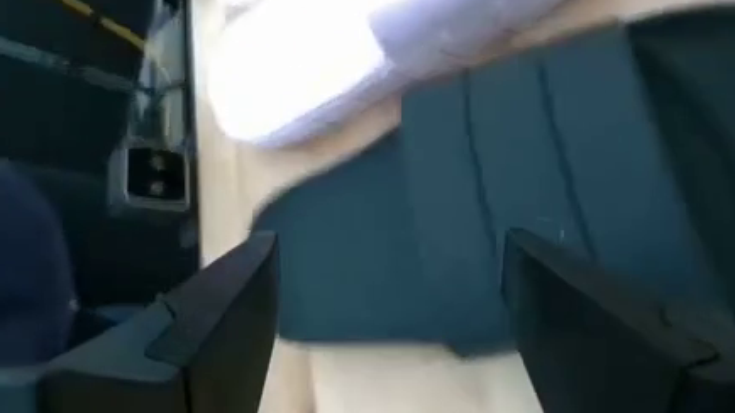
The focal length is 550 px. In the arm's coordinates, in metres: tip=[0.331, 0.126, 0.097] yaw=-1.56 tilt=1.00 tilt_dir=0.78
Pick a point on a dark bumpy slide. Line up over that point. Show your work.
Dark bumpy slide: pixel (663, 141)
Where the gripper would land: (571, 274)
Offset right in the image ≈ 0.036 m
Offset up in the image ≈ 0.028 m
Image right, in the arm's axes = (cos(yaw), sin(yaw)) = (cos(-1.56), sin(-1.56)) = (0.011, -1.000)
Image up, in the arm's axes = (-sin(yaw), cos(yaw)) = (1.000, 0.011)
Move = offset right × image right + offset up × image up = 0.036 × (0.011, -1.000) + 0.028 × (1.000, 0.011) = (0.028, -0.036) m
New position = tip + move = (0.331, 0.126) + (0.028, -0.036) = (0.359, 0.090) m
Distance to move = √(0.028² + (-0.036)²) = 0.046 m
Already lined up (within 0.02 m)? 0.046 ≥ 0.02, so no
